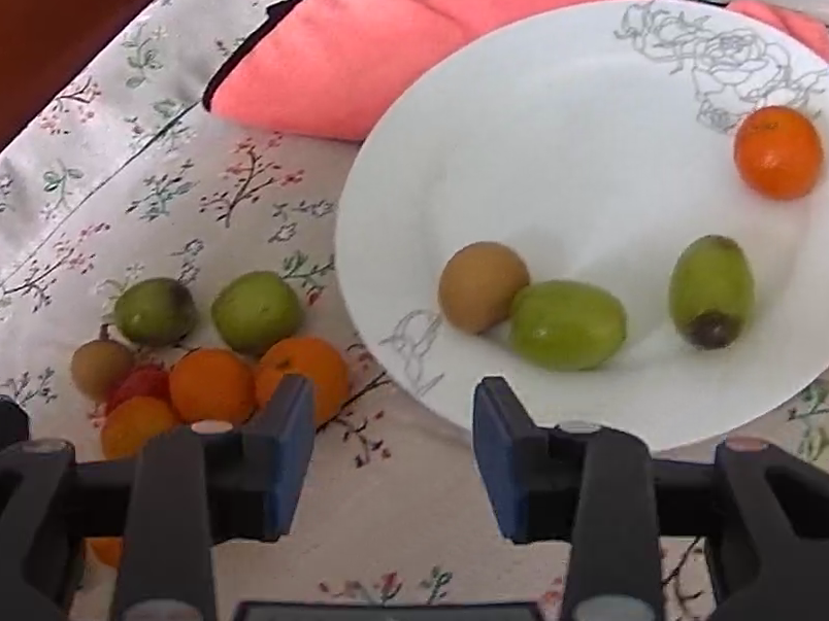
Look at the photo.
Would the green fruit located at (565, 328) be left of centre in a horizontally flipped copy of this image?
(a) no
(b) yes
b

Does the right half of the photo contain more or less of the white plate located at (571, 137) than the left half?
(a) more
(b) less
a

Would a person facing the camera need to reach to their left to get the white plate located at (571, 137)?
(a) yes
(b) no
a

